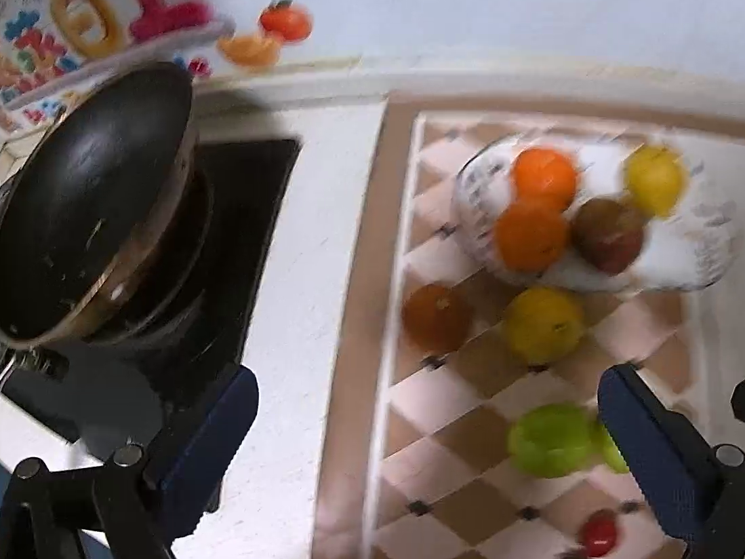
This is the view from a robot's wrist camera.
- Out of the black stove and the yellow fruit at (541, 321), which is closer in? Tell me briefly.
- Should be the yellow fruit.
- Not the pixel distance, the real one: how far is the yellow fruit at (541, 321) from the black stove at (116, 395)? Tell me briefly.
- approx 42.2 centimeters
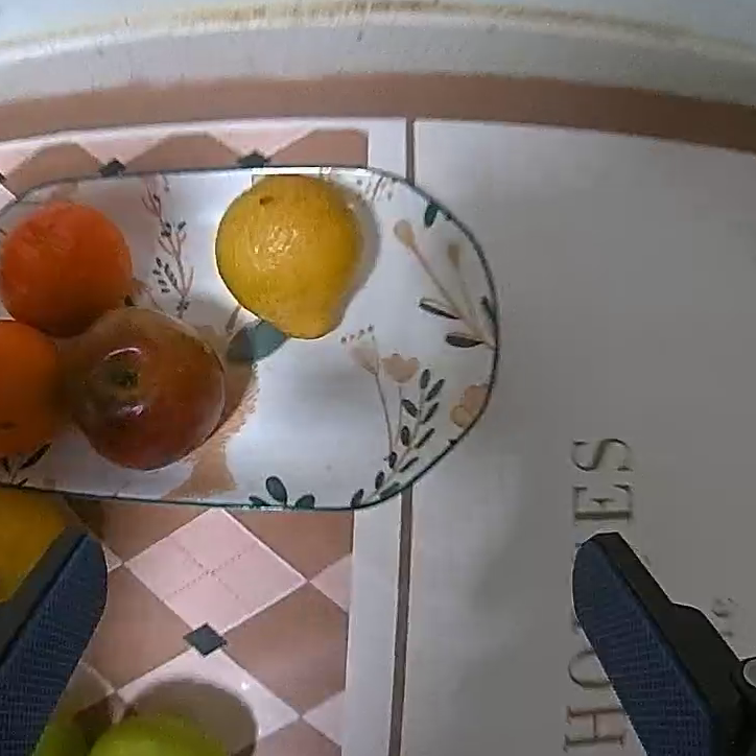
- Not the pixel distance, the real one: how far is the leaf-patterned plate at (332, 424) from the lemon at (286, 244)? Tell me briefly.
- approx 8.1 centimeters
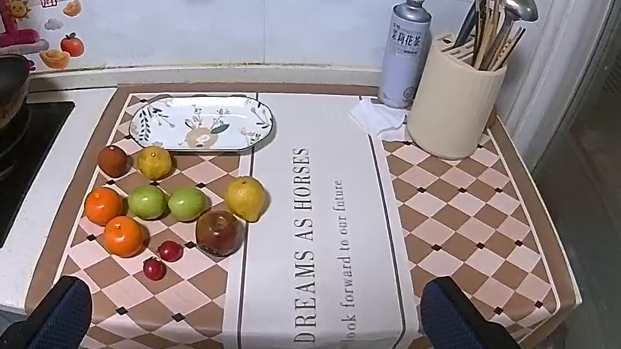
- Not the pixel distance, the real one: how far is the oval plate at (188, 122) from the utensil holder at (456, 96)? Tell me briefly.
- approx 51.0 centimeters
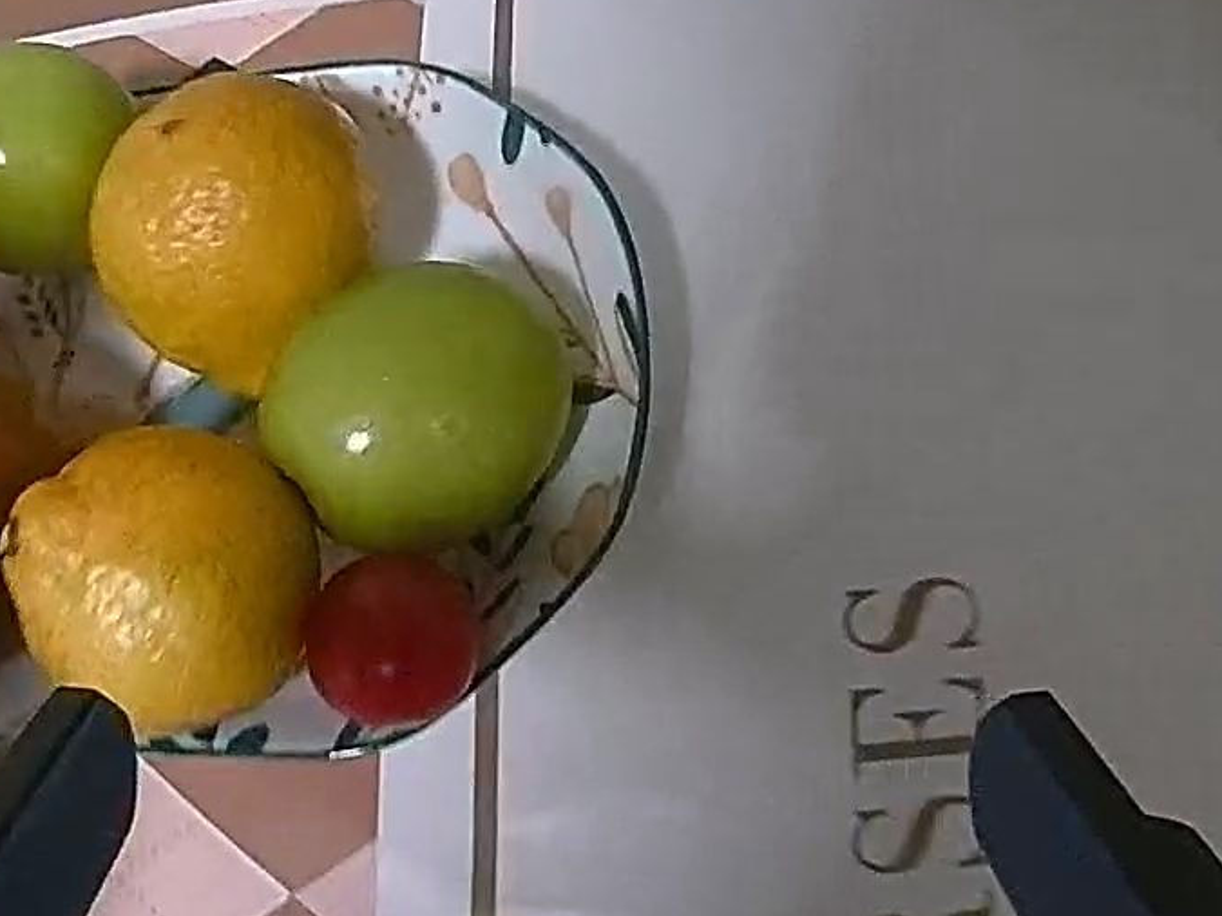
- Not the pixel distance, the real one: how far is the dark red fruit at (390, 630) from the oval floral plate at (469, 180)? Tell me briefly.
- approx 11.2 centimeters
